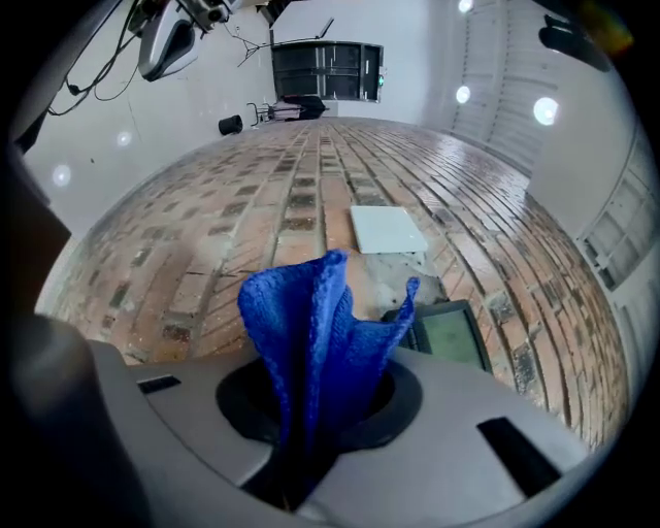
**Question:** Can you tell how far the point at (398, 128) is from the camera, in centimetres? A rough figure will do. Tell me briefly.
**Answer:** Seen from the camera, the point at (398, 128) lies at a depth of 128 centimetres.

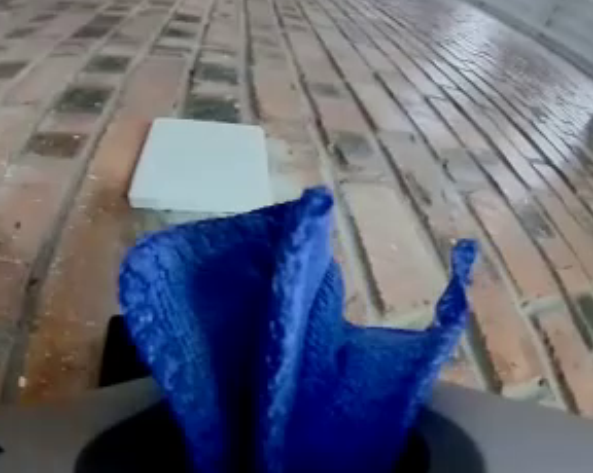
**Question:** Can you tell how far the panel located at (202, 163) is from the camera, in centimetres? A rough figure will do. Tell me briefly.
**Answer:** Seen from the camera, the panel located at (202, 163) lies at a depth of 20 centimetres.

